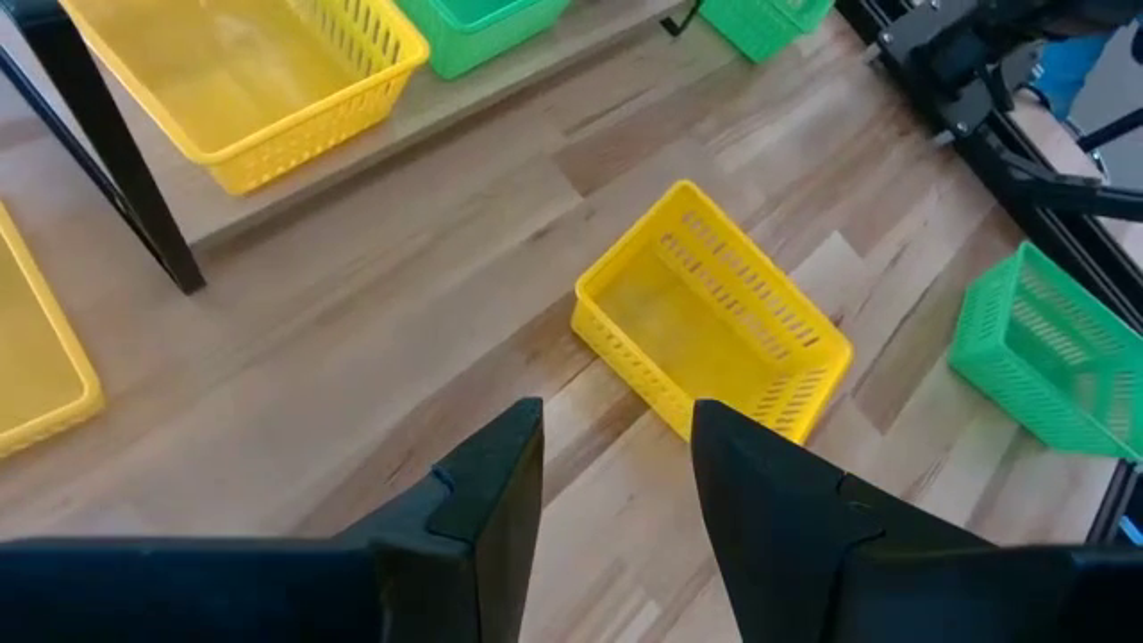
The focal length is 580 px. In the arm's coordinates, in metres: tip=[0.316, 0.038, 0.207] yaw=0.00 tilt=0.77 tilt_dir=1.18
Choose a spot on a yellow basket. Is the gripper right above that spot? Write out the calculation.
Yellow basket: pixel (700, 322)
Where the gripper would land: (450, 502)
Offset right in the picture ≈ 0.161 m
Offset up in the picture ≈ 0.121 m
Picture right, in the arm's axes = (cos(yaw), sin(yaw)) = (cos(0.00), sin(0.00)) = (1.000, 0.000)
Picture up, in the arm's axes = (-sin(yaw), cos(yaw)) = (0.000, 1.000)
Move = offset right · picture right + offset up · picture up = 0.161 · (1.000, 0.000) + 0.121 · (0.000, 1.000) = (0.161, 0.121) m
Goal = tip + move = (0.316, 0.038) + (0.161, 0.121) = (0.477, 0.159) m
Length of the move = √(0.161² + 0.121²) = 0.201 m
Lined up (within 0.02 m)? 0.201 ≥ 0.02, so no
